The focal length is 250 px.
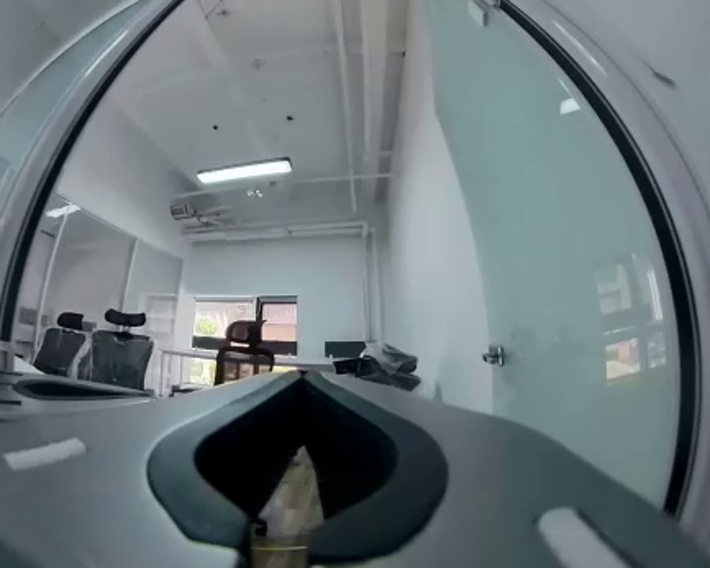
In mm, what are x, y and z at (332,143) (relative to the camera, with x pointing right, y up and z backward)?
(-278, 1986, -3171)

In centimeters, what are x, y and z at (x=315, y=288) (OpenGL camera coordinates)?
(-66.7, -7.6, -419.9)

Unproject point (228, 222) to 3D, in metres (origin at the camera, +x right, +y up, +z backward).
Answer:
(-2.354, 1.135, -4.148)

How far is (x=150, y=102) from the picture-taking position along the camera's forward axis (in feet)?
6.36

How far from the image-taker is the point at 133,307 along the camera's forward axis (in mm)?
2843

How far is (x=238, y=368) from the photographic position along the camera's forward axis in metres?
1.45

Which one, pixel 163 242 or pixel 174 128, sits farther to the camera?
pixel 163 242

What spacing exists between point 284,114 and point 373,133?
1.15 meters

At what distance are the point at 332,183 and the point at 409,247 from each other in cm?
220.8

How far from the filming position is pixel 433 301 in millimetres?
2011

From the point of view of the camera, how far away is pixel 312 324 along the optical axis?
4.08 meters

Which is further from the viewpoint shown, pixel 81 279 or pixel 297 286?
pixel 297 286

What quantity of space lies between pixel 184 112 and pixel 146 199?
62.46 inches

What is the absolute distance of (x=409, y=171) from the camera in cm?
246.1

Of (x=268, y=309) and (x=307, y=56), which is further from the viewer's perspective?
(x=268, y=309)

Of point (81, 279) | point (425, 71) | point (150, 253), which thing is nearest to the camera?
point (425, 71)

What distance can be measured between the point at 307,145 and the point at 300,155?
0.22m

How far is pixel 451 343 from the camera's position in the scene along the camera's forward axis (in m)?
1.65

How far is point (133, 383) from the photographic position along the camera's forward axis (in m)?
1.45

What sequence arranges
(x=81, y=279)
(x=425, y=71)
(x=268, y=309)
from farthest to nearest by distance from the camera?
(x=268, y=309) > (x=81, y=279) > (x=425, y=71)

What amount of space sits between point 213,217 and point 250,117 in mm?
2135

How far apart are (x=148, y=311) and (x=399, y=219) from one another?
4090 millimetres

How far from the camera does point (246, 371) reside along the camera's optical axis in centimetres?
142.7
